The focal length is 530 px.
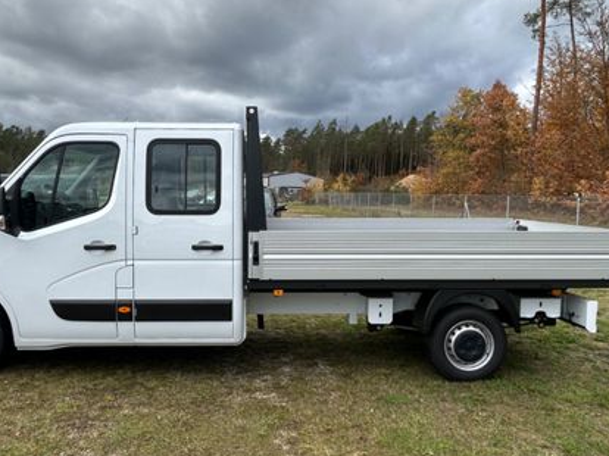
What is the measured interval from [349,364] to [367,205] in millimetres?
29708

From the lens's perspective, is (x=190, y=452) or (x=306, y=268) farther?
(x=306, y=268)

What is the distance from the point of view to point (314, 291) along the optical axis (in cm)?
503

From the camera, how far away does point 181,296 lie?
4661mm

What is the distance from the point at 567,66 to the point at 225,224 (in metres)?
26.9

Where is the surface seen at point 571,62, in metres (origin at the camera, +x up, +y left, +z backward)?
(8.08, -12.96, -26.55)

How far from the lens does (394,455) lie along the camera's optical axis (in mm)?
3715

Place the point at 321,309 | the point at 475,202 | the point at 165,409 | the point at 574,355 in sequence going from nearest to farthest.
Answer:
1. the point at 165,409
2. the point at 321,309
3. the point at 574,355
4. the point at 475,202

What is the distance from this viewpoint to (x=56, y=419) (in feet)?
13.2

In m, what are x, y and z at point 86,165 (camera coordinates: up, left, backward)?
(0.56, 1.95, -4.56)

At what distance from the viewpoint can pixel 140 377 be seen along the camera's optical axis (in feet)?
16.3

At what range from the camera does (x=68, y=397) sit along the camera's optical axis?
14.5 feet

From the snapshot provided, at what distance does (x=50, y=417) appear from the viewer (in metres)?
4.06

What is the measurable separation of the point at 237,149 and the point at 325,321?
3.66 m

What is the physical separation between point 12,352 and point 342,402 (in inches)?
138

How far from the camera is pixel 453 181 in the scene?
40117mm

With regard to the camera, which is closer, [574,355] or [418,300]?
[418,300]

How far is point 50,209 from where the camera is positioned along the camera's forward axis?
4.56m

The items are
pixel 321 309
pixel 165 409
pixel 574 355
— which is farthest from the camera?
pixel 574 355

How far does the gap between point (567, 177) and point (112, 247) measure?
25.6 metres

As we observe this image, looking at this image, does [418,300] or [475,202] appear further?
[475,202]

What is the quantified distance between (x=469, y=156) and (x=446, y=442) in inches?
1421

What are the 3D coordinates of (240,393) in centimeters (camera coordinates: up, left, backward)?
(-148, 58, -469)
